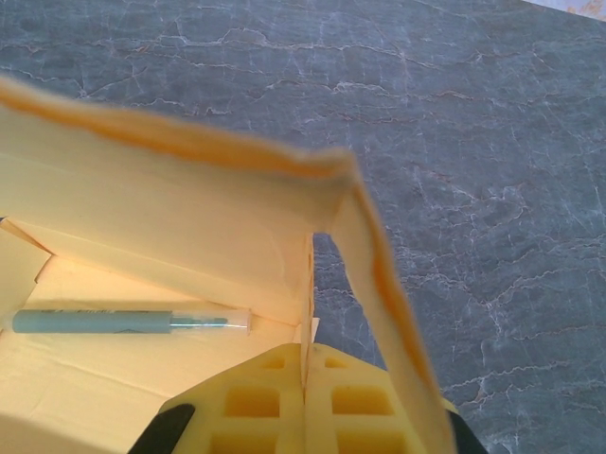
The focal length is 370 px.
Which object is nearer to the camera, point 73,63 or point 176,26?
point 73,63

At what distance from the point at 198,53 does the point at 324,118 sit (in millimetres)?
104

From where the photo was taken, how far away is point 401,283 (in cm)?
22.3

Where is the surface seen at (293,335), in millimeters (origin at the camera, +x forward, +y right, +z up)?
(191, -7, -58)

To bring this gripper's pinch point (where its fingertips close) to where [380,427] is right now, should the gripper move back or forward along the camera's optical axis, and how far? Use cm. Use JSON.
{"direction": "back", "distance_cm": 3.5}

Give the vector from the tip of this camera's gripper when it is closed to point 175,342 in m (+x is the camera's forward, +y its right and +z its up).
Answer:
(0.094, -0.067, -0.025)

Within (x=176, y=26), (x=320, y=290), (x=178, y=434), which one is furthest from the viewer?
(x=176, y=26)

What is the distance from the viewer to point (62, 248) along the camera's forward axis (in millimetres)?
186

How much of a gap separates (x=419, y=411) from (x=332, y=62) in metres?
0.269

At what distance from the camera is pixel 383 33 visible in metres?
0.302

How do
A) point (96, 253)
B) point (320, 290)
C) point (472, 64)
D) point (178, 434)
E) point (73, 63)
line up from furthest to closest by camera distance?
1. point (472, 64)
2. point (73, 63)
3. point (320, 290)
4. point (96, 253)
5. point (178, 434)

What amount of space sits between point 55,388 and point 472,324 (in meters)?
0.224

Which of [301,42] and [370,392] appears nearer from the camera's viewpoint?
[370,392]

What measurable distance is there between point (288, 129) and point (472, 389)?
0.196 meters

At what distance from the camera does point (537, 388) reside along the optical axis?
210 mm

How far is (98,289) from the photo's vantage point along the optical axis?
19.4 cm

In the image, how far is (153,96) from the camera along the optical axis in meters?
0.249

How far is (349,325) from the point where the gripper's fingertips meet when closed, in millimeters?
121

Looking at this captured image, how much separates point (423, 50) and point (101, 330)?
0.988 feet

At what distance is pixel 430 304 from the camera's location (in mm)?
221

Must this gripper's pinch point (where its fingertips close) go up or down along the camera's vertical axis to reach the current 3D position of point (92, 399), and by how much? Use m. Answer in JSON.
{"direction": "down", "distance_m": 0.049}

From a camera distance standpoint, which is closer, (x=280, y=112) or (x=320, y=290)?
(x=320, y=290)

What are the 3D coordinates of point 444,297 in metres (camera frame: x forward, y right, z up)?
(0.223, 0.083, -0.045)

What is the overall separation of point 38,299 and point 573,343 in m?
0.304

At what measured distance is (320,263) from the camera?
0.726ft

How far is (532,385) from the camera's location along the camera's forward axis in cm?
21.1

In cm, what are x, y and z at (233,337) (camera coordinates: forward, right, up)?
(19.0, -3.8, -5.8)
